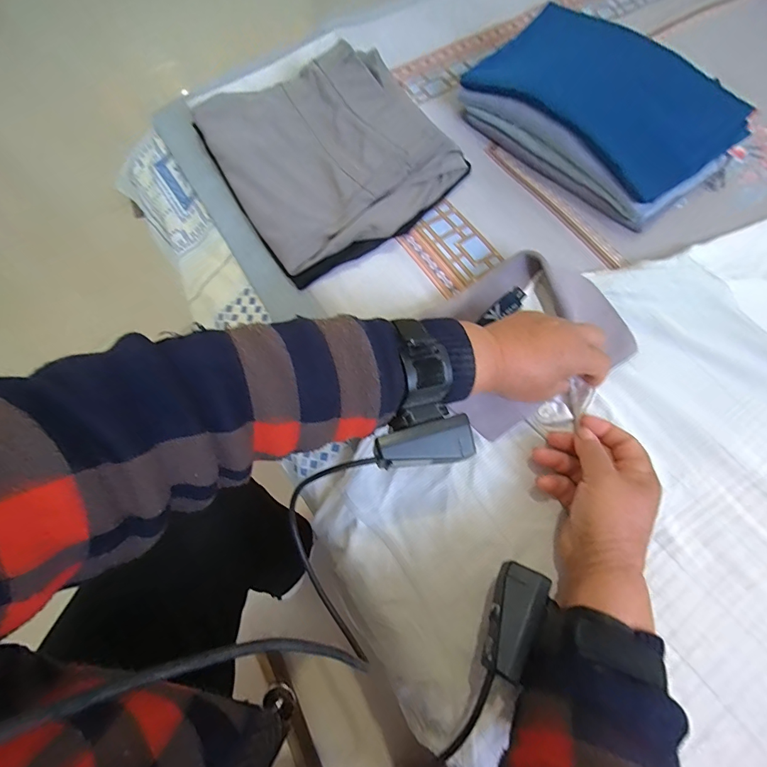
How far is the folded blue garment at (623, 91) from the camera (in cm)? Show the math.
Edge pixels: (518, 34), (713, 162)
True size ~ 25.8 cm
Size in pixels = sqrt((713 - 518)**2 + (162 - 34)**2) = 233 px
Focal length ~ 410 px
Distance = focal length * true size / size in pixels = 410 * 25.8 / 233 = 45.4 cm
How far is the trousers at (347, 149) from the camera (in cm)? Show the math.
Edge pixels: (239, 207), (419, 107)
True size ~ 23.3 cm
Size in pixels = sqrt((419 - 239)**2 + (207 - 107)**2) = 206 px
Distance = focal length * true size / size in pixels = 410 * 23.3 / 206 = 46.4 cm
